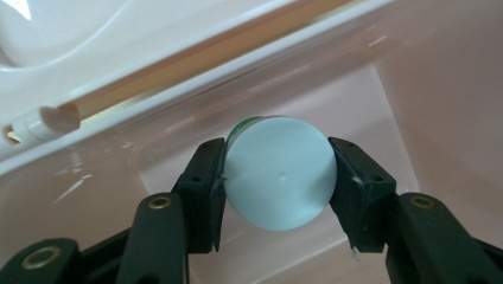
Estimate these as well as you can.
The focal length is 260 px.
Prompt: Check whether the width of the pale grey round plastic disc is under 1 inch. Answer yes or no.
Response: no

